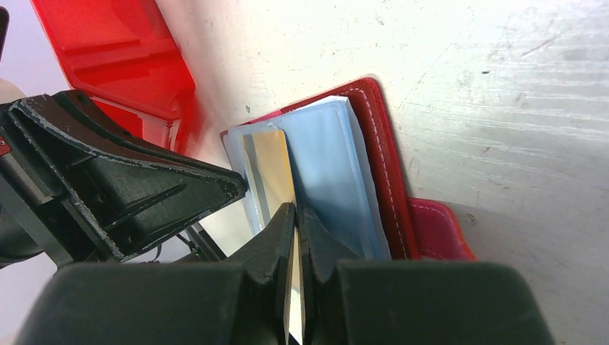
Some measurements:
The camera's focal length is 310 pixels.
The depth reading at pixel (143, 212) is 186 mm.
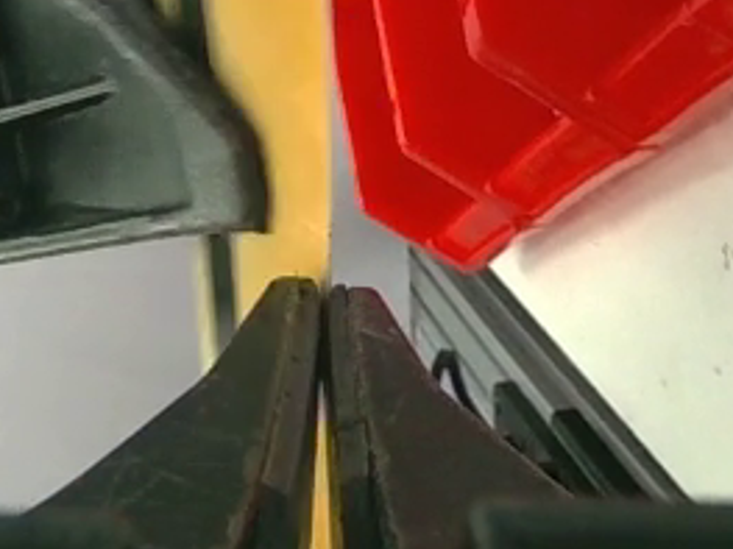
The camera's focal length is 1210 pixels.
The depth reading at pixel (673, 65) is 345 mm.
